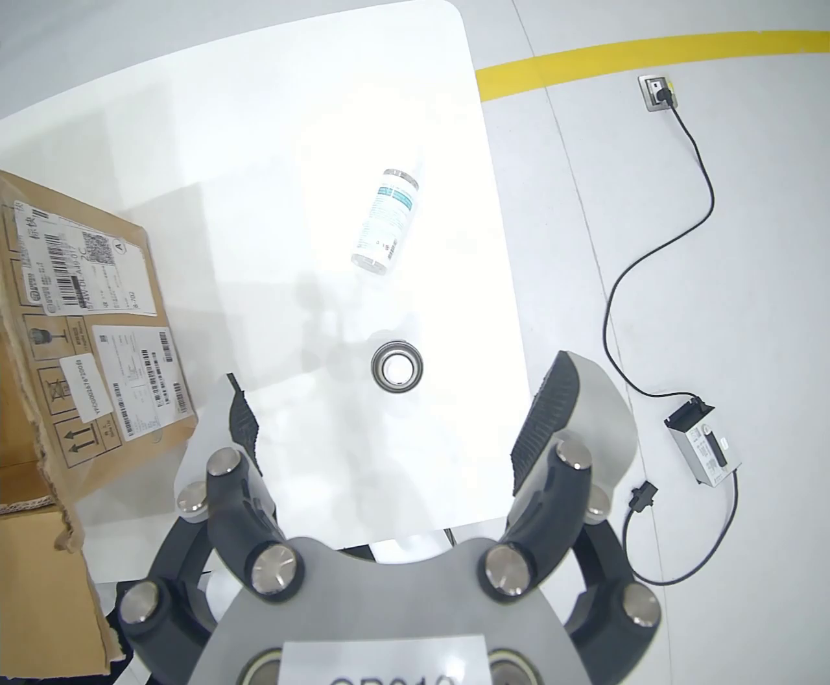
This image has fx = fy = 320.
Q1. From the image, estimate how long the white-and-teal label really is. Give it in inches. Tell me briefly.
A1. It's about 3.4 in long.

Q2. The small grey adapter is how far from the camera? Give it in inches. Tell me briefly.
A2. Estimated at 35.8 in.

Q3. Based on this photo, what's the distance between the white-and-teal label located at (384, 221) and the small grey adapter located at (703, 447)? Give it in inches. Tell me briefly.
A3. It's about 47.6 in.

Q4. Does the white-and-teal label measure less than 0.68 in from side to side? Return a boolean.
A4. false

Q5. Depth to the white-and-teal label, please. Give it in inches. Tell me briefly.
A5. About 11.8 in.

